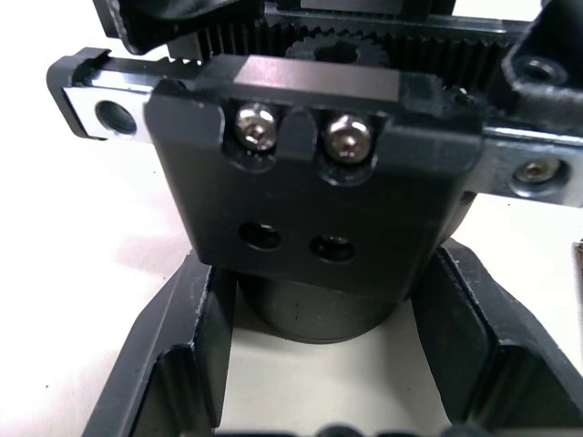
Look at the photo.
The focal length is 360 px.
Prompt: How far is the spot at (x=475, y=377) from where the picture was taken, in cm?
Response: 5.9 cm

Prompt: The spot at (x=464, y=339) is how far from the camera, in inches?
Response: 2.4 in

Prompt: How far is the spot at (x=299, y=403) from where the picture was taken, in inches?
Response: 3.0 in

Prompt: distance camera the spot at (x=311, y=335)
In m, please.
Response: 0.079 m

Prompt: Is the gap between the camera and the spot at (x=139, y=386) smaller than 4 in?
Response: Yes

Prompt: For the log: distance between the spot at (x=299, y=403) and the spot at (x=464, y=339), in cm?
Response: 3.7 cm

